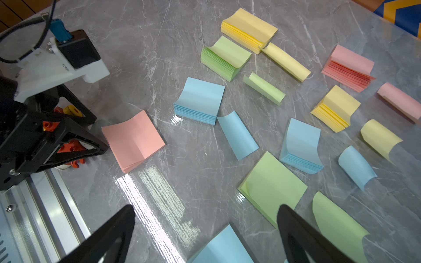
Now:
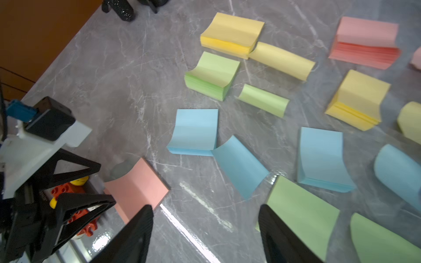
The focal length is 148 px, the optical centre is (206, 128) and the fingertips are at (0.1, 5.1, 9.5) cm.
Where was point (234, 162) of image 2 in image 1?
[230, 132]
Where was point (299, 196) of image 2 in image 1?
[279, 170]
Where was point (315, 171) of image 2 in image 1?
[296, 151]
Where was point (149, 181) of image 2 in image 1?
[146, 133]
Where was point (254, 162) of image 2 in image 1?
[247, 137]
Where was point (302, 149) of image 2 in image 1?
[288, 135]
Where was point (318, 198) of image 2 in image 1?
[293, 175]
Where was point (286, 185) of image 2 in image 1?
[270, 161]
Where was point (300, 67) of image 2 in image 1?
[299, 72]
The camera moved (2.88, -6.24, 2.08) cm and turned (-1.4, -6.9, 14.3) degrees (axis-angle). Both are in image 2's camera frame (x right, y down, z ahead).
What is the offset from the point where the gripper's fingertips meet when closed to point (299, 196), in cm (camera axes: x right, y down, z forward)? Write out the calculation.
Same point in image 1: (279, 170)
Lens distortion: small
Corrected for the turn = (279, 170) rotated by (1.4, 6.9, -14.3) degrees = (311, 146)
Parallax in y = 146 - 196 = -50 px
Pixels from centre = 146 - 128 = 18 px
Depth = (focal length * move down - pixels from centre * move ahead) / parallax = (148 * (-6.24) - 18 * 2.08) / (-50) = (-923.52 - 37.44) / (-50) = -960.96 / (-50) = 19.2 cm
Right of the camera ~ 12.2 cm
Down from the camera ~ 8.3 cm
Offset = (right, down, depth) - fingertips = (12.2, 8.3, 19.2) - (0.1, 5.1, 9.5) = (12.1, 3.2, 9.7) cm
Between the fingers? no
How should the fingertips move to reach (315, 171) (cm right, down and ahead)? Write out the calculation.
Same point in image 1: (296, 151)
Lens distortion: small
Corrected for the turn = (296, 151) rotated by (1.4, 6.9, -14.3) degrees = (325, 122)
Parallax in y = 122 - 171 = -49 px
Pixels from centre = 122 - 128 = -6 px
Depth = (focal length * move down - pixels from centre * move ahead) / parallax = (148 * (-6.24) - (-6) * 2.08) / (-49) = (-923.52 - (-12.48)) / (-49) = -911.04 / (-49) = 18.6 cm
Right of the camera ~ 13.9 cm
Down from the camera ~ 5.1 cm
Offset = (right, down, depth) - fingertips = (13.9, 5.1, 18.6) - (0.1, 5.1, 9.5) = (13.8, 0.0, 9.1) cm
Between the fingers? no
